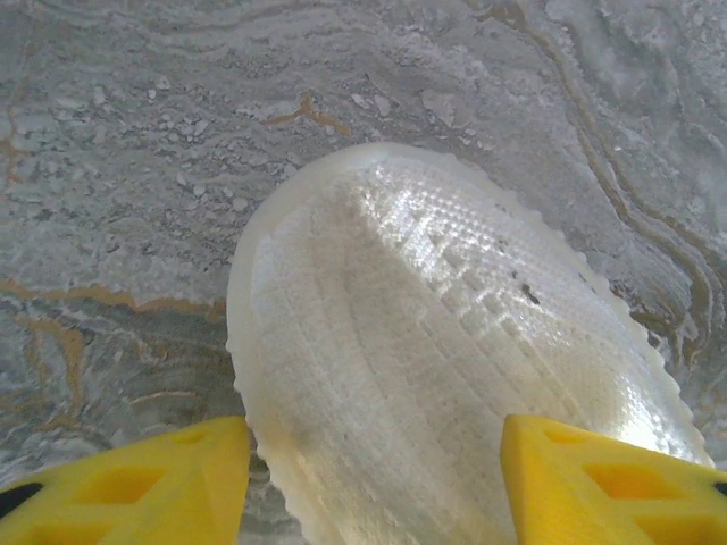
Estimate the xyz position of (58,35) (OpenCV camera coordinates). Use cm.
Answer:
(-6.8, -5.2, 9.7)

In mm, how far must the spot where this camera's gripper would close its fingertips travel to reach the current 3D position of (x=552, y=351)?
42

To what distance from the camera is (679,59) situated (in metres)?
0.136

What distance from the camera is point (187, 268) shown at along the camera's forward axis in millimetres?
104

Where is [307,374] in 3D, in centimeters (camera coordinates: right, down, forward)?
(-1.1, 1.9, 8.2)

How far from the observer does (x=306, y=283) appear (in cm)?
8.1

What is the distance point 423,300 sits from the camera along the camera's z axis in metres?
0.089

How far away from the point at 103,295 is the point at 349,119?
0.071 meters

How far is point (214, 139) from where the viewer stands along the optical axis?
10.5 centimetres

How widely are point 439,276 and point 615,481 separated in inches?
1.79

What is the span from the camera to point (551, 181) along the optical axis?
0.126m

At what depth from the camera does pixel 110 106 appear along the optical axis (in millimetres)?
100

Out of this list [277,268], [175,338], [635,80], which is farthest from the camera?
[635,80]

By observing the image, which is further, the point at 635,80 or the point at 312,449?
the point at 635,80

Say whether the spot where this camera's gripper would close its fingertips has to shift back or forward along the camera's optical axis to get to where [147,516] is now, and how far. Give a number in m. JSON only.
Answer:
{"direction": "back", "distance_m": 0.036}

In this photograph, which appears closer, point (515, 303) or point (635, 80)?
point (515, 303)

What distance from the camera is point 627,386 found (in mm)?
96

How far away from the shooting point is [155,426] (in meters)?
0.102

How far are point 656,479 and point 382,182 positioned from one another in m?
0.065

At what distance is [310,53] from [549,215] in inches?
3.04

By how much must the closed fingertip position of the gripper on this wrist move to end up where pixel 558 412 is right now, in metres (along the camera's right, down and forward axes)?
(0.040, -0.005, 0.003)

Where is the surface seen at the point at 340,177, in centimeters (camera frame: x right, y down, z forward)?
(-0.5, -1.7, 7.9)

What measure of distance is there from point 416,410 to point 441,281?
0.025 m

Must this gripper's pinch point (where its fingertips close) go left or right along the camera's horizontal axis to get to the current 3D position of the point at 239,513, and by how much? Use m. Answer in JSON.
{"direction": "left", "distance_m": 0.027}

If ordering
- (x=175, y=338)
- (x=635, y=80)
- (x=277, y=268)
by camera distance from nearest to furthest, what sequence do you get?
(x=277, y=268) < (x=175, y=338) < (x=635, y=80)

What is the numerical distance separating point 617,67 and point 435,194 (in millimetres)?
88
